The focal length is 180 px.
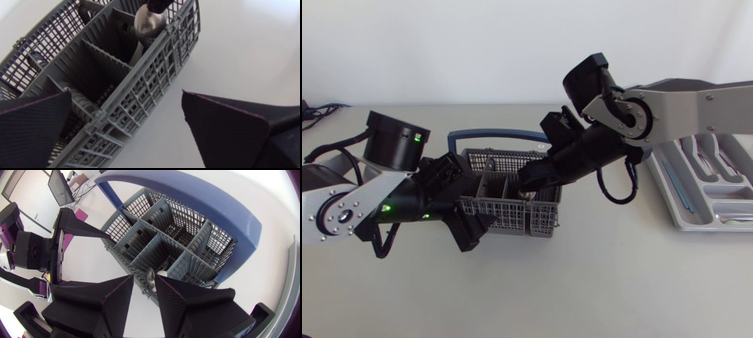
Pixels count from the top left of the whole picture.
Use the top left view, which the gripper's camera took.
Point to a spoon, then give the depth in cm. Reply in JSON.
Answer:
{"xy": [149, 21], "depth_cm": 14.5}

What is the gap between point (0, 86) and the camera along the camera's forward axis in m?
0.152

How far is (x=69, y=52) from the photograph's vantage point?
0.529 feet

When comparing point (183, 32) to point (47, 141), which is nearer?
point (47, 141)

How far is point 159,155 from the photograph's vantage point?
211 millimetres

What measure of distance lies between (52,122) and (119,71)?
0.101m

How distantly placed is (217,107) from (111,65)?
0.400 feet

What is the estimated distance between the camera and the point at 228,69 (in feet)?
0.812

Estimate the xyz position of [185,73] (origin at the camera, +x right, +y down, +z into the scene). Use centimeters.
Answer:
(5.3, -1.5, 25.6)

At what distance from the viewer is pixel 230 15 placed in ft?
0.955

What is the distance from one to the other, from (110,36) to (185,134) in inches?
5.97

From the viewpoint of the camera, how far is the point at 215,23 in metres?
0.287

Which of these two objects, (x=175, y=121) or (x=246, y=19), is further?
(x=246, y=19)

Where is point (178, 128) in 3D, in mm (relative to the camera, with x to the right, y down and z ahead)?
(38, 58, 223)

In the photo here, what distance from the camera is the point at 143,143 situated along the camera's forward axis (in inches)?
8.66

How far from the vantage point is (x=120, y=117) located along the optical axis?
0.146 m

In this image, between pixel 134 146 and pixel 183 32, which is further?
pixel 134 146

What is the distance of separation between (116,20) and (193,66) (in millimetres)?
132
